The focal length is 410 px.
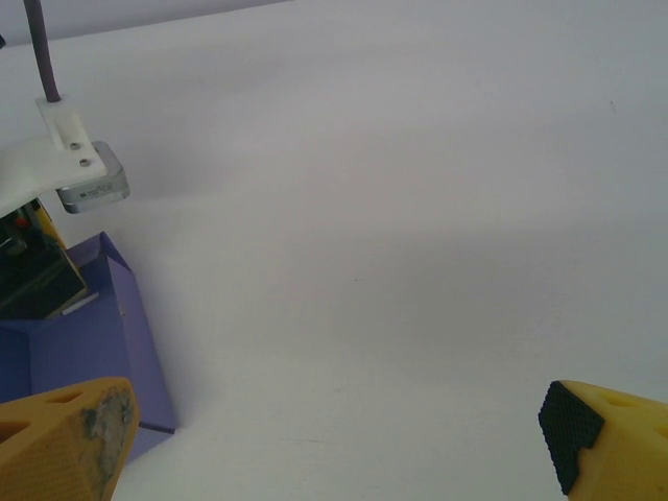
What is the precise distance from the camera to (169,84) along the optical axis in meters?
0.474

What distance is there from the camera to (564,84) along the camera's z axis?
1.179 ft

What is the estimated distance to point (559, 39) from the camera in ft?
1.265

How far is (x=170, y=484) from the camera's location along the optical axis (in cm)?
26.6

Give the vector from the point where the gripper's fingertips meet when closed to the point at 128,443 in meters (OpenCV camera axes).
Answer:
(-0.049, 0.009, 0.000)

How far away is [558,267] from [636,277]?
4.7 centimetres

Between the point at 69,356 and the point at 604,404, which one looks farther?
the point at 69,356

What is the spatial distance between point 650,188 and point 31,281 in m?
0.434

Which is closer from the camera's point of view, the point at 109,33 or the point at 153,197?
the point at 153,197

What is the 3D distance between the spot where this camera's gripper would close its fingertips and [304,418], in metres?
0.193

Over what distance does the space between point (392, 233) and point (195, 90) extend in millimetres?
297

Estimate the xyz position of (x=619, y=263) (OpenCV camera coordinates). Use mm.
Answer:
(194, 9, 276)

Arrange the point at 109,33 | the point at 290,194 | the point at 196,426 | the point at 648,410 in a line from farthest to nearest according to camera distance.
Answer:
1. the point at 109,33
2. the point at 290,194
3. the point at 196,426
4. the point at 648,410

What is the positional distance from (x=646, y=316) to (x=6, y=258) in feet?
1.345

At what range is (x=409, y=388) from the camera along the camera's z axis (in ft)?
0.871

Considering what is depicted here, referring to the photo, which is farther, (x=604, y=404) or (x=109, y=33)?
(x=109, y=33)

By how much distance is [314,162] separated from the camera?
37.3 centimetres

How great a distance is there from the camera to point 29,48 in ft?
1.904

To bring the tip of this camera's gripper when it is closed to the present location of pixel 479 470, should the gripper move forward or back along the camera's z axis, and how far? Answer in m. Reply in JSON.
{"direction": "forward", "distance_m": 0.142}

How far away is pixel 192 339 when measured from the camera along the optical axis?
0.313 metres

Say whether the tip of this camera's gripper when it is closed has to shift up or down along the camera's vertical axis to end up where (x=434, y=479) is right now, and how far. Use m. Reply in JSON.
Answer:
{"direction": "down", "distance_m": 0.100}

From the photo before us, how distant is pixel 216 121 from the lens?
0.426 meters

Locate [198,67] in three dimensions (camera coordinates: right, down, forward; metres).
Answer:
(-0.162, -0.215, 0.478)

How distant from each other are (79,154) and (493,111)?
12.84 inches

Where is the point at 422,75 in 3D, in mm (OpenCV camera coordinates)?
(84, -171, 398)

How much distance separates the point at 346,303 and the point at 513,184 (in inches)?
6.39

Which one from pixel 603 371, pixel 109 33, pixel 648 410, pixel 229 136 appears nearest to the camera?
pixel 648 410
